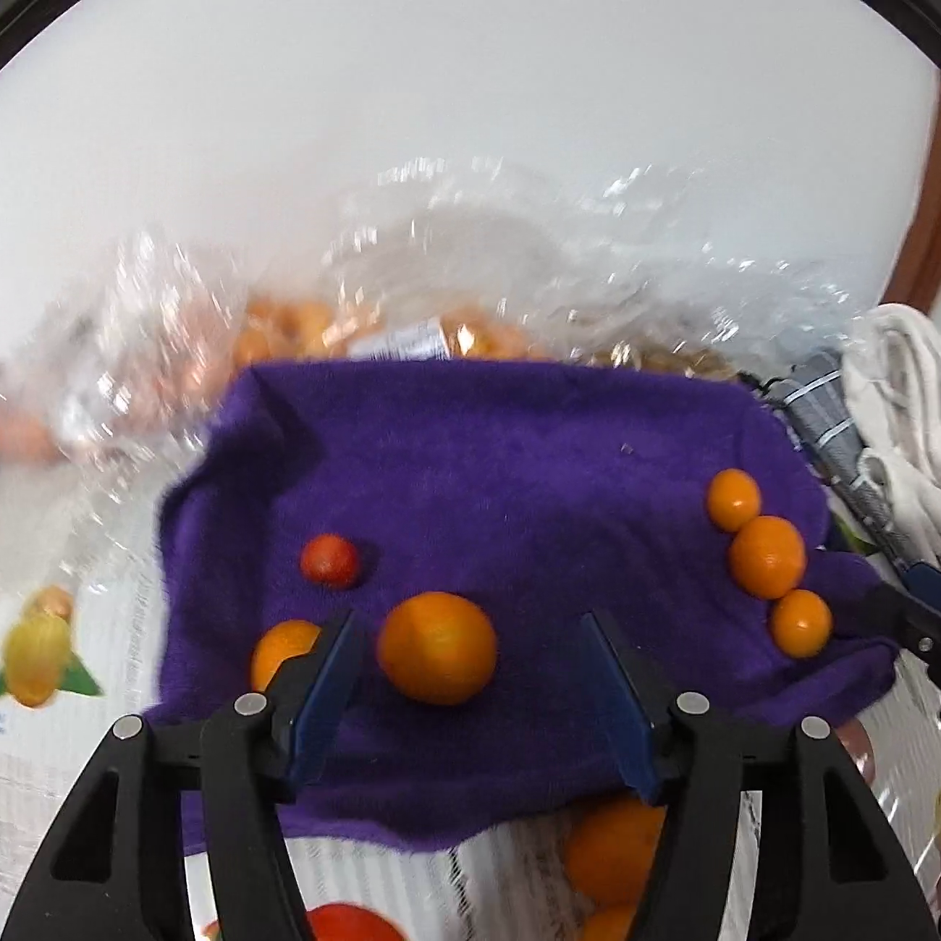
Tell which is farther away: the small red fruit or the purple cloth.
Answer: the purple cloth
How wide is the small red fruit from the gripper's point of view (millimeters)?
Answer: 25 mm
